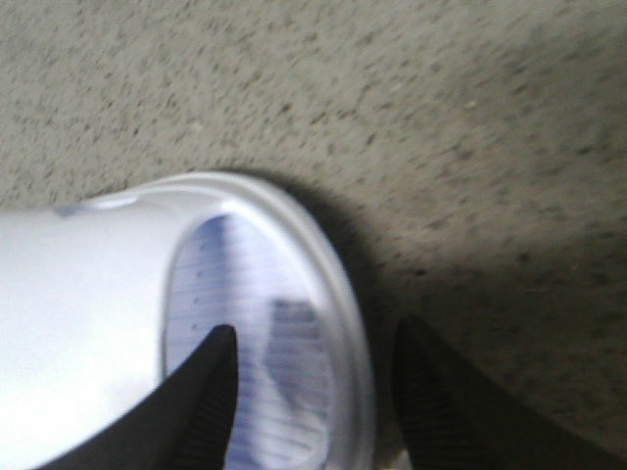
quick check: the spot at pixel (570, 344) or the spot at pixel (73, 113) closer to cam? Answer: spot at pixel (570, 344)
Find the distance between the spot at pixel (562, 176) and the camera. Give it in mm. Answer: 117
depth from camera for the slipper at (196, 312)
Give it in mm. It may not be in the frame, in which case answer "none". Answer: 141
